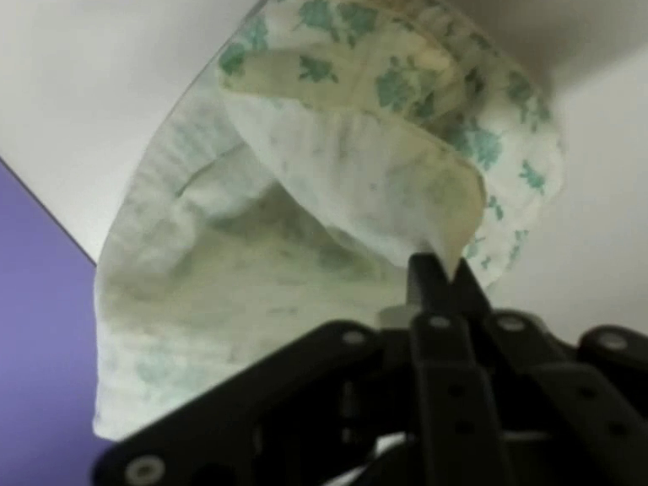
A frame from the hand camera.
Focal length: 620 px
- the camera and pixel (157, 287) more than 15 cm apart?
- Yep
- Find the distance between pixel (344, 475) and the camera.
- 12.0 cm
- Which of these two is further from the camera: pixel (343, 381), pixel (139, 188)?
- Pixel (139, 188)
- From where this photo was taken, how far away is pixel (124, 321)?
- 22.5 cm
